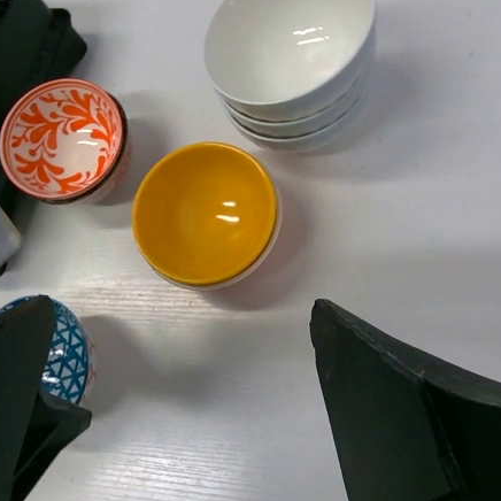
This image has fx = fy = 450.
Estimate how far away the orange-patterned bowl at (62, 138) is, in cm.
40.4
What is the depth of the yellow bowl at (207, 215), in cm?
34.6
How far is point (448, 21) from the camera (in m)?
0.383
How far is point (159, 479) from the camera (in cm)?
36.8
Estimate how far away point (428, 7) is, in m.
0.392
